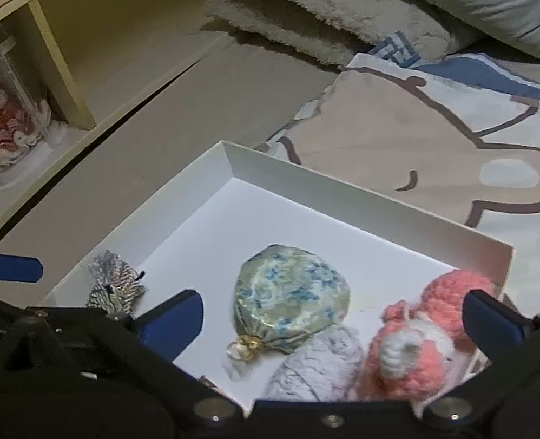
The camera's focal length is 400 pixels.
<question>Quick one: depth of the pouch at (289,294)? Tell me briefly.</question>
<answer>Roughly 0.305 m from the viewpoint.</answer>
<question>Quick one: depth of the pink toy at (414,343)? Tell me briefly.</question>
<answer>Roughly 0.190 m from the viewpoint.</answer>
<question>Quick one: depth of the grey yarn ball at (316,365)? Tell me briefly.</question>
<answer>Roughly 0.248 m from the viewpoint.</answer>
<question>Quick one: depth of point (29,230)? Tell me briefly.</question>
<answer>Roughly 0.535 m from the viewpoint.</answer>
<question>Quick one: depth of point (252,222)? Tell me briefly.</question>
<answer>Roughly 0.411 m from the viewpoint.</answer>
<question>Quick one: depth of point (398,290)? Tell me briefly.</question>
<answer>Roughly 0.318 m from the viewpoint.</answer>
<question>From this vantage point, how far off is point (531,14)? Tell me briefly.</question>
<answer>It's roughly 0.458 m from the lens.</answer>
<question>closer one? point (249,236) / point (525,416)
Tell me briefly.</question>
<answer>It looks like point (525,416) is nearer.</answer>
